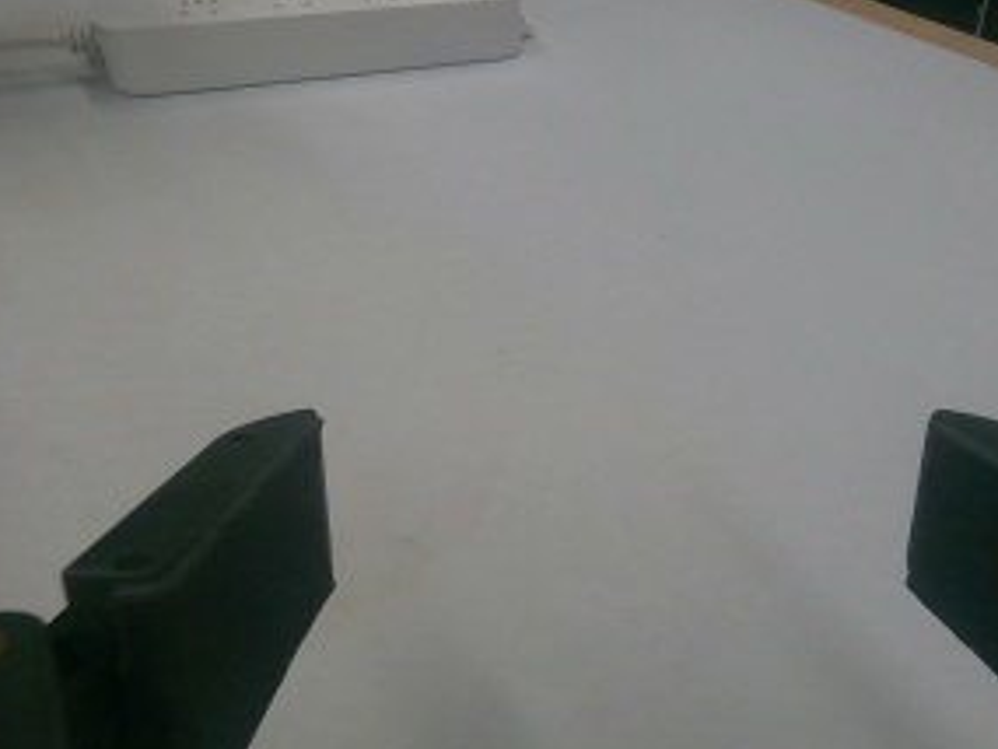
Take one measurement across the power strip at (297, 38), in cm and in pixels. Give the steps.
Physical span ≈ 19.8 cm
Opposite edges: (96, 38), (520, 38)
Span in the image = 520 - 96 = 424 px
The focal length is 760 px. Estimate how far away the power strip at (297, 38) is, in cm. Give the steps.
Distance = focal length * physical span / span in the image = 760 * 19.8 / 424 = 35.5 cm
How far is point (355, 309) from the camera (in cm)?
24.6
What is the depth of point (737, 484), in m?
0.201
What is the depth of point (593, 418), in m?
0.216
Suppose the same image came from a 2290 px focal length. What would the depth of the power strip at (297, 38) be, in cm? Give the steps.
Distance = focal length * physical span / span in the image = 2290 * 19.8 / 424 = 106.9 cm
